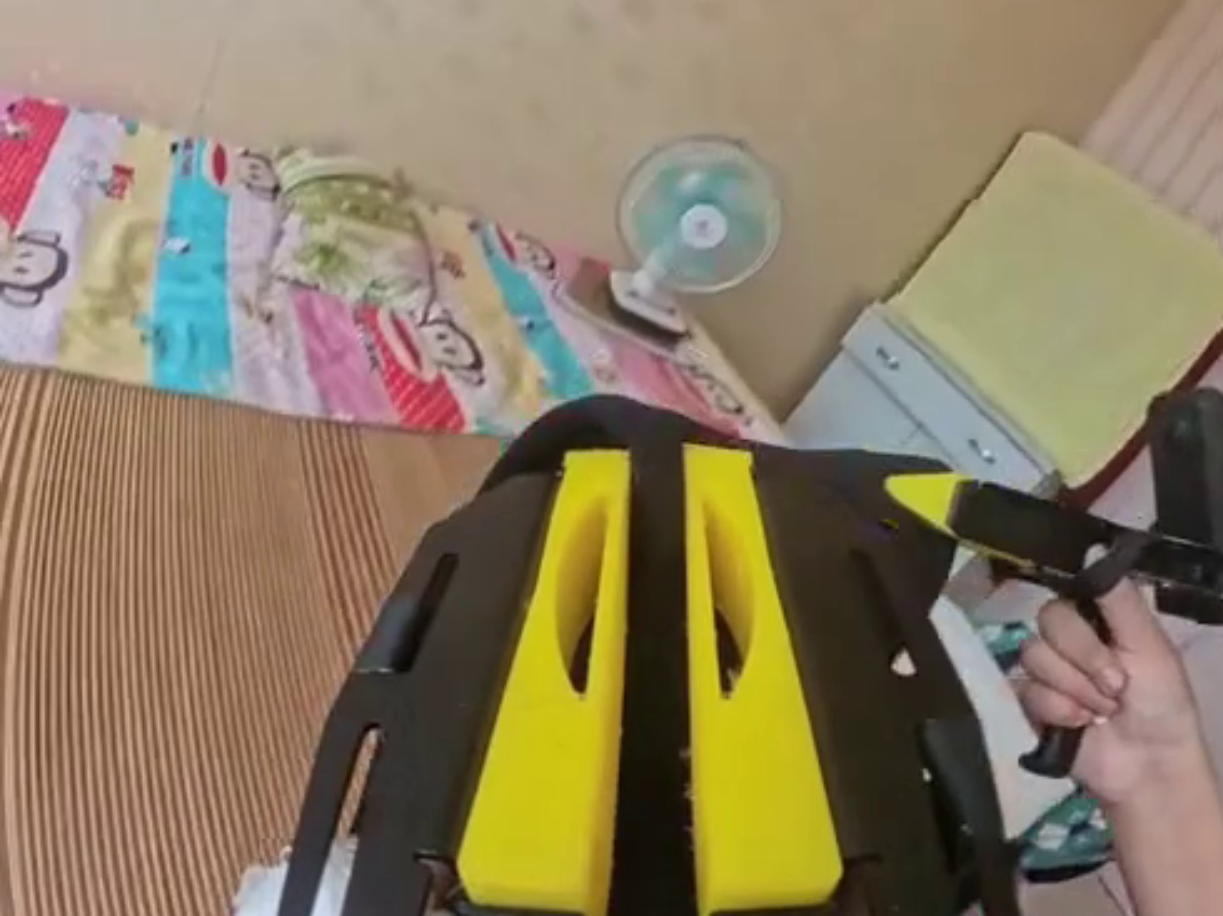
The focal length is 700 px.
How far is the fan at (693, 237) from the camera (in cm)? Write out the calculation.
True size ≈ 37.3 cm
Edge pixels: (620, 226), (771, 249)
Size in the image = sqrt((771 - 620)^2 + (249 - 226)^2) = 153 px
Depth = focal length * true size / size in the image = 700 * 37.3 / 153 = 170.7 cm
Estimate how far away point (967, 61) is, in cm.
201.3
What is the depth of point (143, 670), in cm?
49.0
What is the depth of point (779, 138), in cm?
195.5
